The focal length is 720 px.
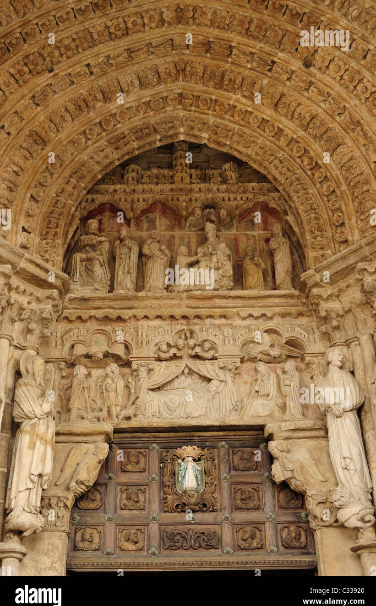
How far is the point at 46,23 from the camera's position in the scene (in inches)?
365

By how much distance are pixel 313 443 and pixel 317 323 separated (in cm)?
161

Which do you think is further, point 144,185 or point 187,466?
point 144,185

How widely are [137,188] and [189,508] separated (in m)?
4.60

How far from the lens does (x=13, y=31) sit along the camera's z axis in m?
9.07

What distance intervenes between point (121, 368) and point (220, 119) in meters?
3.76

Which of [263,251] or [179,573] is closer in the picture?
[179,573]

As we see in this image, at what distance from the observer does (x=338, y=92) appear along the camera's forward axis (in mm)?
9401

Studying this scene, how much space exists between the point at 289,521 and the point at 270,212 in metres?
4.41

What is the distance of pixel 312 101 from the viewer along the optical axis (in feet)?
31.6

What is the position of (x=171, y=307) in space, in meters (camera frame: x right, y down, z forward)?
(-0.22, 0.05, 9.63)

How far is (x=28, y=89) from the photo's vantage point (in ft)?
30.6

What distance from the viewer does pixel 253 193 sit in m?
10.6

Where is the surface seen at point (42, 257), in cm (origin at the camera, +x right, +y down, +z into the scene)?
(-187, -59, 932)

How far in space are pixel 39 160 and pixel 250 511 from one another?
522 centimetres

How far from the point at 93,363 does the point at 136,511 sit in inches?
77.1

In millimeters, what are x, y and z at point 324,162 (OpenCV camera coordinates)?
(1817, -1872, 9656)

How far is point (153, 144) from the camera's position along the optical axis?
1037 centimetres

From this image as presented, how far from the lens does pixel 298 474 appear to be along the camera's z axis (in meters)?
8.49

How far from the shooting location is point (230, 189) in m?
10.6
